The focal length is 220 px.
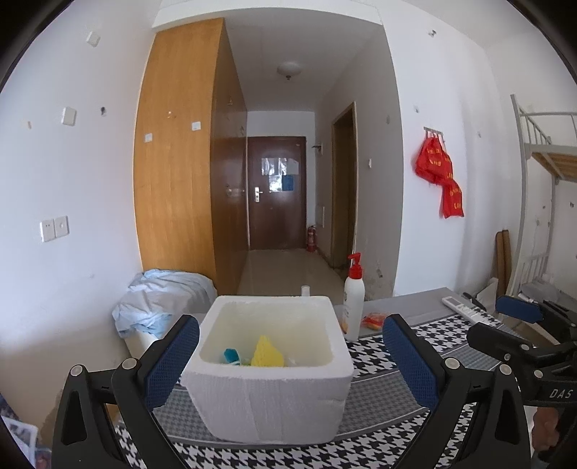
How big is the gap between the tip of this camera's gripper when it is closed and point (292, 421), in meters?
0.178

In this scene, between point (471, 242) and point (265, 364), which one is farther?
point (471, 242)

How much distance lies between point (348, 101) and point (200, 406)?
2.705m

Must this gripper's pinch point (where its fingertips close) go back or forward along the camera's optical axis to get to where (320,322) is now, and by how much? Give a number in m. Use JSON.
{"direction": "forward", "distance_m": 0.170}

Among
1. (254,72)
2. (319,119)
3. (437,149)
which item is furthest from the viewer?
(319,119)

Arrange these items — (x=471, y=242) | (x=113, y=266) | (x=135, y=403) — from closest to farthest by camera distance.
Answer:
(x=135, y=403) < (x=113, y=266) < (x=471, y=242)

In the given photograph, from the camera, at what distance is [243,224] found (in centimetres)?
322.7

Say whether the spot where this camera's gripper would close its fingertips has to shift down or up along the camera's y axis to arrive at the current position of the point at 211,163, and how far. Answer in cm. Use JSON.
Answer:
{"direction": "up", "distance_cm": 60.1}

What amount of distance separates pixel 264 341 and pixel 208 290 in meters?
1.177

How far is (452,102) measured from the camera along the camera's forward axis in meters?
1.164

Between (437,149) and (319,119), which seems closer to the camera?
(437,149)

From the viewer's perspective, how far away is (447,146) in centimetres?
126.8

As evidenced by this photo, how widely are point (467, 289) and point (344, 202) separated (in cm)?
186.4

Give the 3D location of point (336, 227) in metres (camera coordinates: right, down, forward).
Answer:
(0.621, -0.321, 2.933)

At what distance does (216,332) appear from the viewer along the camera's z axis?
27.2 cm

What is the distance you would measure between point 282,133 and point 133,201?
305.3 centimetres

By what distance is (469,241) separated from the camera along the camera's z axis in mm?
1502

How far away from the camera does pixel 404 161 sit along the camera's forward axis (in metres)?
1.278

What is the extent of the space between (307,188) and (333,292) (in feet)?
7.157

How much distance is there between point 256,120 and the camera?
3.445 m

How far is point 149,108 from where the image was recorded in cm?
108.2

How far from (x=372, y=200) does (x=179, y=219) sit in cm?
153.7

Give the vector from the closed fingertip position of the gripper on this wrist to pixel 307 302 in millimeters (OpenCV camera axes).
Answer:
(26, 43, 202)

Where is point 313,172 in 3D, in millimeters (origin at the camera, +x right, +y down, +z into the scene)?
(415, -1410, 3794)

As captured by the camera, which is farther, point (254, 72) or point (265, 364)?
point (254, 72)

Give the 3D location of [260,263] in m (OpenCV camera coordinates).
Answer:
(-0.442, 0.188, 3.314)

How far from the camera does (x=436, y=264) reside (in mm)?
1510
